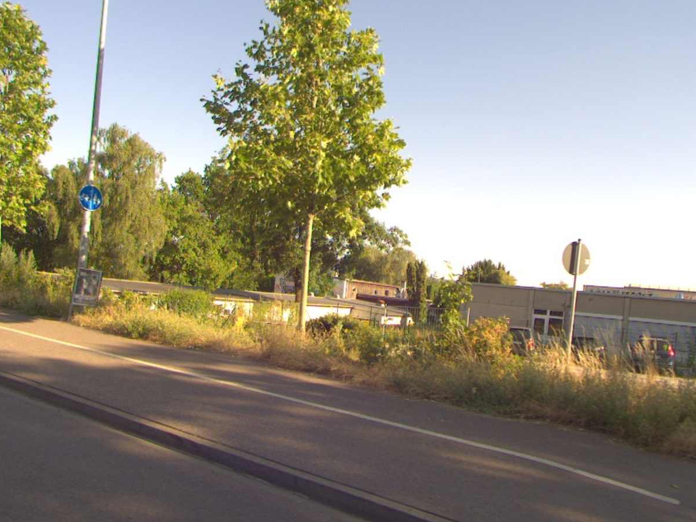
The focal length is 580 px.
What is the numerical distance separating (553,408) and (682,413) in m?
1.47

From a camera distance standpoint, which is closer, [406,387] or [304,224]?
[406,387]

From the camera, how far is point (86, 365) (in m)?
8.37

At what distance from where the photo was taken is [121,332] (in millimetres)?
12083

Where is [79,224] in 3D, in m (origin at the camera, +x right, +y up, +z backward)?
(-24.84, 3.16, -54.45)

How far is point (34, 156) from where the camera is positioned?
18103mm

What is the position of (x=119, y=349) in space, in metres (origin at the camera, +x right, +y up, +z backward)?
(-4.07, -1.51, -10.28)

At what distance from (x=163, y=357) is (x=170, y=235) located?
57.3m

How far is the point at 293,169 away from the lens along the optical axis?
35.1 ft

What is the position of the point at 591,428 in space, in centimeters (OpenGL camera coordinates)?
(304, -202, -696)

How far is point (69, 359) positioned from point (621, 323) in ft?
114

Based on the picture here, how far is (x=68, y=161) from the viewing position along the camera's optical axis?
56.1 metres

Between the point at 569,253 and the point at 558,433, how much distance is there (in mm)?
4547

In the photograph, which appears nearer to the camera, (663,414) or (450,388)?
(663,414)

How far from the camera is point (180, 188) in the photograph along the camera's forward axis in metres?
73.6

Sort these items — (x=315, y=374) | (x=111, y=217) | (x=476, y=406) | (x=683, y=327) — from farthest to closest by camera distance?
(x=111, y=217) > (x=683, y=327) > (x=315, y=374) > (x=476, y=406)

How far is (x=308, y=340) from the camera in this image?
10.9 meters

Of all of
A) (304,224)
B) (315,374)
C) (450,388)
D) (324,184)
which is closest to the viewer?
(450,388)

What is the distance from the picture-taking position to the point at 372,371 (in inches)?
369

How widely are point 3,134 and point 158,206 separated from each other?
156 ft

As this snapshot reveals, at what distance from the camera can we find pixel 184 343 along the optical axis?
11.1 meters

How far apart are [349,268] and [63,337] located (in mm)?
34421

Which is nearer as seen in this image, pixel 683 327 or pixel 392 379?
pixel 392 379
